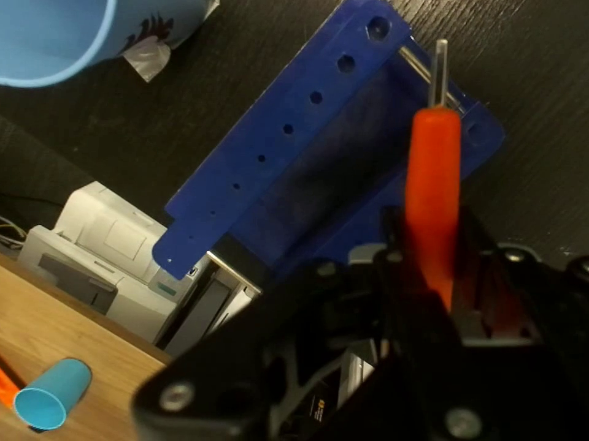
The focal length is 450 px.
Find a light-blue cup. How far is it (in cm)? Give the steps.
Pixel: (46, 400)
Opposite edges: (41, 375), (69, 412)
Size in pixels = sqrt((69 - 41)^2 + (412 - 375)^2) = 46 px
Real size: about 7.0 cm
Distance = focal length * real size / size in pixels = 450 * 7.0 / 46 = 68.5 cm
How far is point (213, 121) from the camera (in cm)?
31.2
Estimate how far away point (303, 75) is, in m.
0.214
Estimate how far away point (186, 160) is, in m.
0.324
